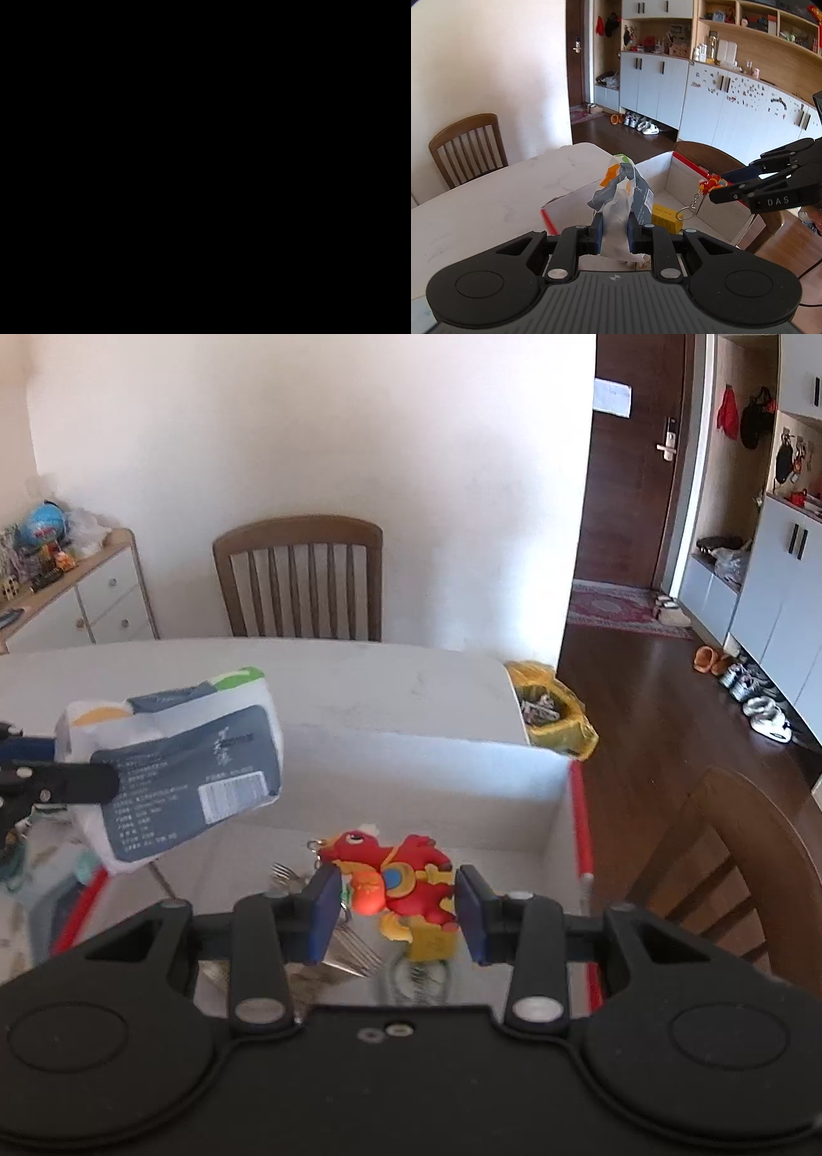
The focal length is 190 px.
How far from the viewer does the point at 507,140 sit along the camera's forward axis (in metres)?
1.09

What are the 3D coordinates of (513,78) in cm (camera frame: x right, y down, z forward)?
(-59.4, -54.6, 92.7)

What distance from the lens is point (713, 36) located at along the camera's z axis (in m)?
1.47

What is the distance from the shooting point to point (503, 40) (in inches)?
29.62

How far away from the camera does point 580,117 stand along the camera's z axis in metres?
2.73

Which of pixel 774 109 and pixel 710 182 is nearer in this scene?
pixel 710 182

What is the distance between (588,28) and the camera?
228.4 cm

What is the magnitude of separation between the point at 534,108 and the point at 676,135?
168.1 cm

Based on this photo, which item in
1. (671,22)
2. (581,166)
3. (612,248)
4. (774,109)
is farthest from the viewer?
(671,22)

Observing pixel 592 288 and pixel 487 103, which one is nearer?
pixel 592 288

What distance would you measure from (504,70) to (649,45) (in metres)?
1.98

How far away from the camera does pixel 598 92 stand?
2.87 m

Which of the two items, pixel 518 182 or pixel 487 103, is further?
pixel 487 103

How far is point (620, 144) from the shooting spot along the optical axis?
85.16 inches

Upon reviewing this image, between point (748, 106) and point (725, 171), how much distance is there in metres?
1.28

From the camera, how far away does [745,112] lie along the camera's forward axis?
1.38 meters

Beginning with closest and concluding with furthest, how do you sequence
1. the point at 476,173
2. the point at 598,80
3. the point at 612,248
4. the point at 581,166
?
the point at 612,248 < the point at 581,166 < the point at 476,173 < the point at 598,80

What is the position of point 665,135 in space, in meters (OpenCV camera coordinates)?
(0.631, -0.447, 2.338)

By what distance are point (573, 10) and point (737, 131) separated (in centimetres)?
276.4

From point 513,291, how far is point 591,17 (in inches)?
124.38

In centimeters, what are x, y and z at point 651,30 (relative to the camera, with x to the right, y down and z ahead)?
(48.3, -186.1, 202.2)

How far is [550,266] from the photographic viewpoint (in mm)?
61

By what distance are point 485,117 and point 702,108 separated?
1.83 metres
